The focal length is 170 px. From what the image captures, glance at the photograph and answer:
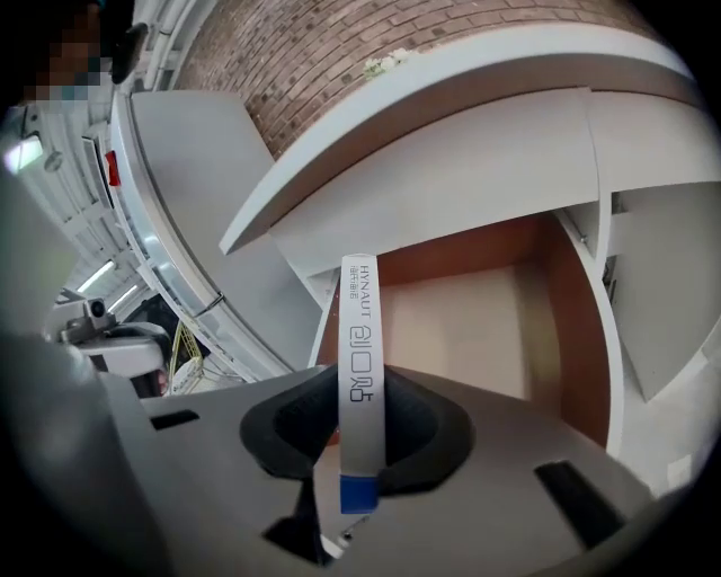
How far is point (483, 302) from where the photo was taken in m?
0.203

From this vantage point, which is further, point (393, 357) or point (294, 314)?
point (294, 314)

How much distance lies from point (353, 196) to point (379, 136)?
0.178ft

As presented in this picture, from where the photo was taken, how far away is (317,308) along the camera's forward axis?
0.678m

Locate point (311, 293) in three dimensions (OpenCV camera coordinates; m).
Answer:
(-0.071, 0.011, 0.235)

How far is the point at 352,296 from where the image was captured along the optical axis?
0.099 metres

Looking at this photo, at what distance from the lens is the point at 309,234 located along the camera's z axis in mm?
170

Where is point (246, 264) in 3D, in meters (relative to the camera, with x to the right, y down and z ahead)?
(-0.355, -0.067, 0.467)

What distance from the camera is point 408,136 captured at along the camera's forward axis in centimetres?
8.4

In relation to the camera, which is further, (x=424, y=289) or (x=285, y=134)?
(x=285, y=134)

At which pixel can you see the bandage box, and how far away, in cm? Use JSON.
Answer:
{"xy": [362, 328], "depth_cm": 9.4}

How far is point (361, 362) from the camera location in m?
0.088

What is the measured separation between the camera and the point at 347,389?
8.3 centimetres

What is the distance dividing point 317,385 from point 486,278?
0.251 meters

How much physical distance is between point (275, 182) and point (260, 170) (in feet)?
2.254

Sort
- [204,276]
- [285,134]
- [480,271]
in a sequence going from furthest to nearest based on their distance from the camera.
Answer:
[285,134], [204,276], [480,271]

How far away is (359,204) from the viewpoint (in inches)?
5.06

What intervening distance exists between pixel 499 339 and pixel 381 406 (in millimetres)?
182
